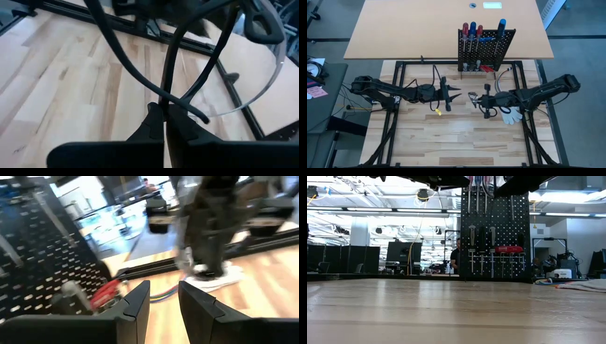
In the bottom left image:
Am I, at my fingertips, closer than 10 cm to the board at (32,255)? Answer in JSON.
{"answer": false}
